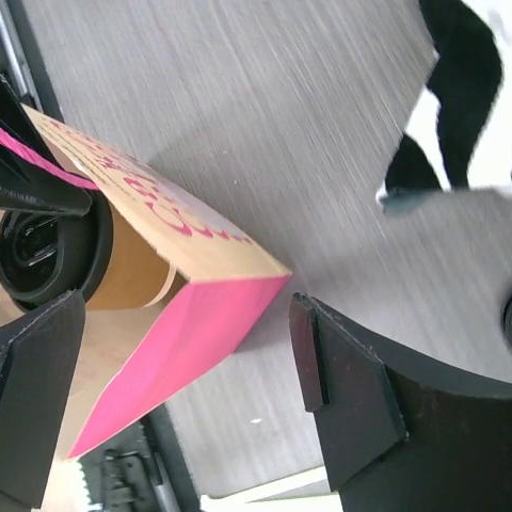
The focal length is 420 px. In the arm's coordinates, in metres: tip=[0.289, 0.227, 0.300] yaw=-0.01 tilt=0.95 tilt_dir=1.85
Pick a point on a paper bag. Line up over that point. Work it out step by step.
Paper bag: at (196, 280)
Spot straight below the gripper: (297, 281)
Gap right in the image ≈ -0.007 m
Gap up in the image ≈ 0.008 m
Image right, in the arm's axes = (cos(yaw), sin(yaw)) = (cos(-0.01), sin(-0.01)) = (1.000, -0.010)
Image up, in the arm's axes = (-sin(yaw), cos(yaw)) = (0.010, 1.000)
Move = gap right × image right + gap up × image up = -0.007 × (1.000, -0.010) + 0.008 × (0.010, 1.000) = (-0.007, 0.008) m
Goal = tip + move = (0.289, 0.227) + (-0.007, 0.008) = (0.282, 0.235) m
Length of the move = √((-0.007)² + 0.008²) = 0.011 m
Lined up already (within 0.02 m)? 0.011 < 0.02, so yes
